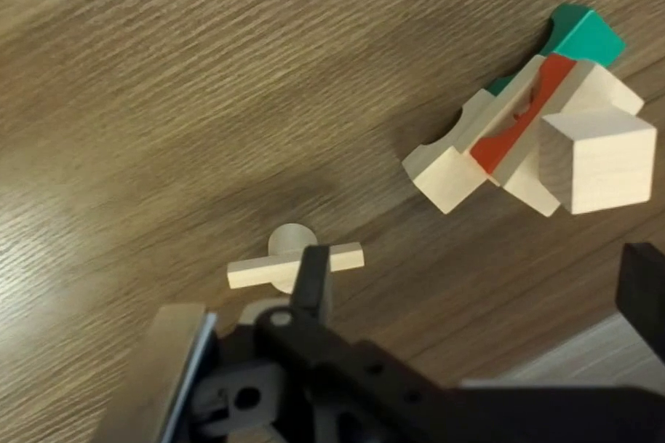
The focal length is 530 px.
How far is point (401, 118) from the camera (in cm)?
29.8
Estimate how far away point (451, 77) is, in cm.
29.4
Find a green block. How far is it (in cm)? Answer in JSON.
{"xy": [585, 39], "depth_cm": 26.6}
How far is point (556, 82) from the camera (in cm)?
22.9
